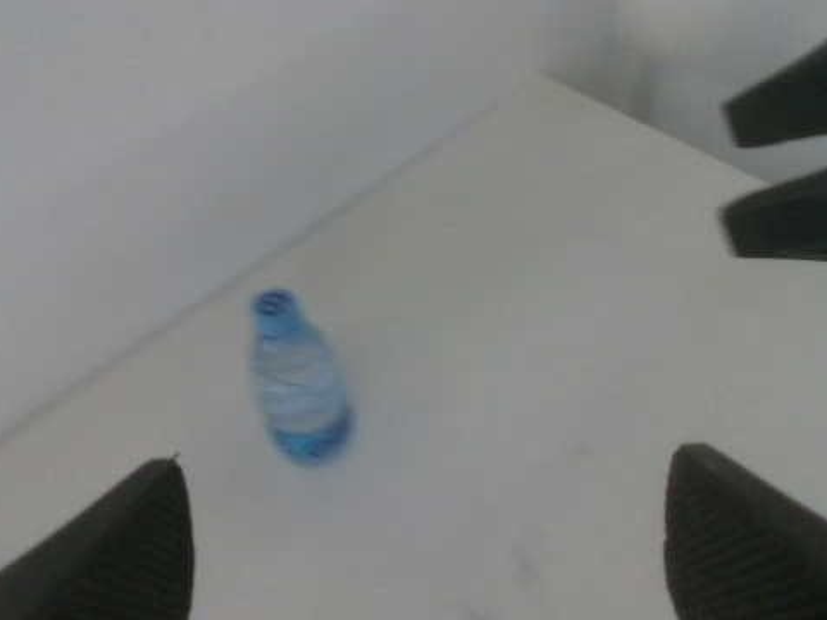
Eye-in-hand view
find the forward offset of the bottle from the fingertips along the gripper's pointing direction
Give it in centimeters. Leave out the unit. 35.9
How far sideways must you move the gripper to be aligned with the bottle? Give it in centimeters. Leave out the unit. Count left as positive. 7.3
